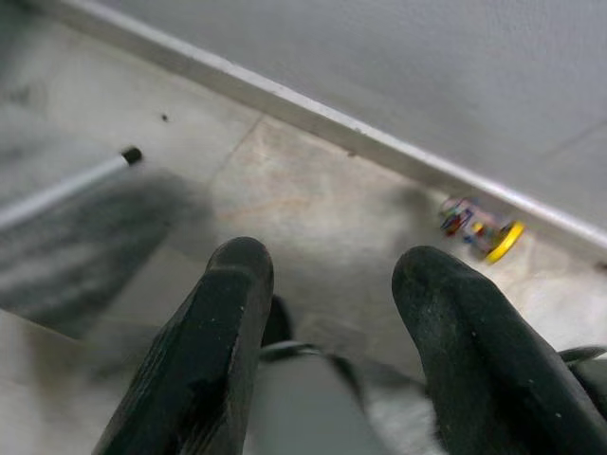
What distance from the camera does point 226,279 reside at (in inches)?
2.83

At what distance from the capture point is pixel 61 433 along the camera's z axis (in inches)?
23.89

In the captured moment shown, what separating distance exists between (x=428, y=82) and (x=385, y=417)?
516 millimetres

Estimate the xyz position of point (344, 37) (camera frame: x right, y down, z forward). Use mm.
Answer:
(45, -223, 445)

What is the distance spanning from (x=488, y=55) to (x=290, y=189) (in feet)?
1.248

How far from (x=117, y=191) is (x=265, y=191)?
256mm

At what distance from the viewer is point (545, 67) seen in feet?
1.210

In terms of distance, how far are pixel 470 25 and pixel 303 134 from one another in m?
0.375

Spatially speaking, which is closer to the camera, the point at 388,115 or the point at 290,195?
the point at 388,115

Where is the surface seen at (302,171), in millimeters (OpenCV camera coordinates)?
(-8, -102, 686)

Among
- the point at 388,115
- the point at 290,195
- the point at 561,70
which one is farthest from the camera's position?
the point at 290,195

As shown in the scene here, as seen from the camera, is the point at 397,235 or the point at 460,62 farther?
the point at 397,235

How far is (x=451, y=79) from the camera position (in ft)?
1.428

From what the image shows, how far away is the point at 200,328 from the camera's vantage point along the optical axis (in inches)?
2.39

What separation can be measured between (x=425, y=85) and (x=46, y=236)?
638mm

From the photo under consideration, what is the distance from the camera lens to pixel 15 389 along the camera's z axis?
2.005 ft

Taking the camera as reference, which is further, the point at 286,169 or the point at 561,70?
the point at 286,169

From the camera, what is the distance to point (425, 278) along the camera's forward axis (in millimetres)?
84

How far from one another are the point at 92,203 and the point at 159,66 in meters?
0.275

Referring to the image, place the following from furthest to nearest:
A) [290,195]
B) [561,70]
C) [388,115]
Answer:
1. [290,195]
2. [388,115]
3. [561,70]

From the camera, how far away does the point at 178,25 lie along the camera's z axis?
571 mm

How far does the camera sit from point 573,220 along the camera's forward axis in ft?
2.030

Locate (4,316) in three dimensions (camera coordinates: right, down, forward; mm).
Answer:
(-494, 144, 623)
